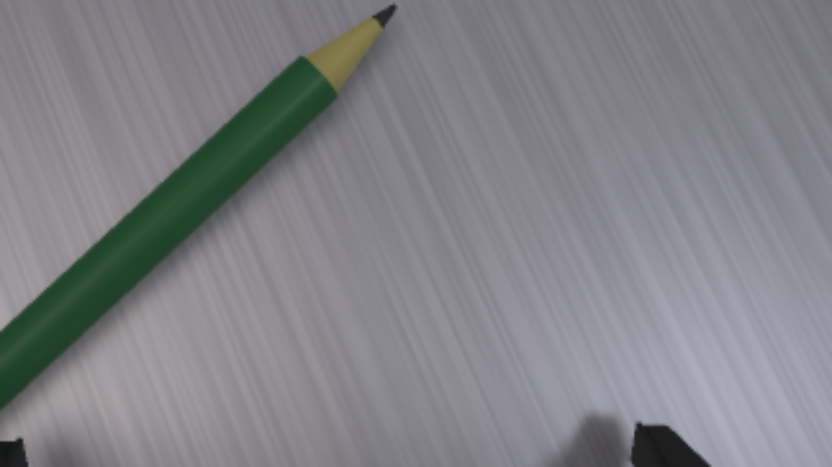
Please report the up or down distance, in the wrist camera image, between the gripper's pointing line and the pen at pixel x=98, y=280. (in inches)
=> up: 0.8 inches
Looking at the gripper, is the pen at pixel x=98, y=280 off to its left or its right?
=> left
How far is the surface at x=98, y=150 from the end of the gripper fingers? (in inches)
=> approximately 2.3 inches
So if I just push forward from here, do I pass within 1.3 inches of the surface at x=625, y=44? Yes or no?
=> no
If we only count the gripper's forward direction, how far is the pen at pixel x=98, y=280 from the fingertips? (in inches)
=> approximately 0.5 inches
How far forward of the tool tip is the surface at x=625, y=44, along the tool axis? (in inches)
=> approximately 1.5 inches
